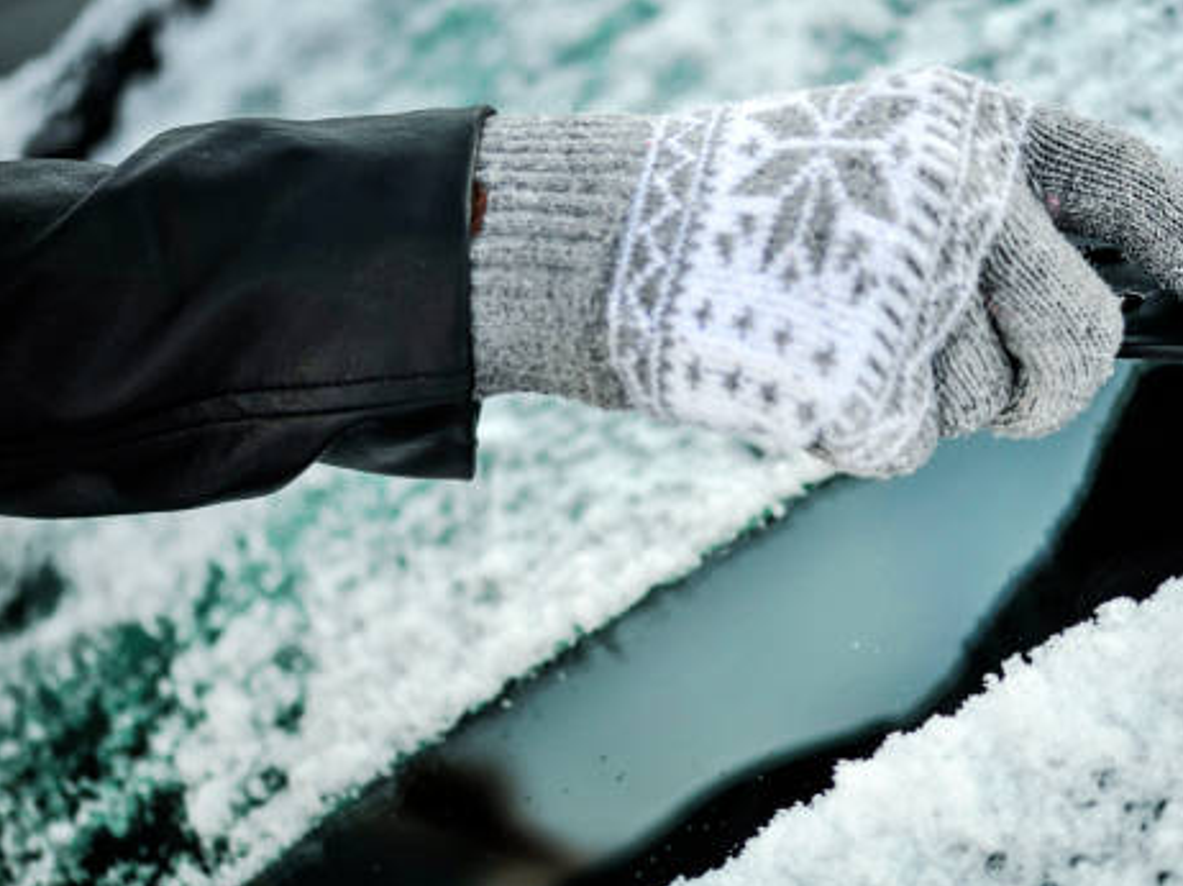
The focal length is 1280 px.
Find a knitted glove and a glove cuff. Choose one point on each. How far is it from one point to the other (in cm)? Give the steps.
Knitted glove: at (843, 262), depth ≈ 30.4 cm
Glove cuff: at (551, 252), depth ≈ 31.9 cm
Difference across the image ≈ 7.2 cm
Depth difference = 31.9 - 30.4 = 1.5 cm
Total distance = √(difference across the image² + depth difference²) = √(7.2² + 1.5²) = 7.4 cm
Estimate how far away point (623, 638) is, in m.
0.44
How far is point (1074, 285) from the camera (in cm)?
33.1
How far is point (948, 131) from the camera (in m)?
0.32
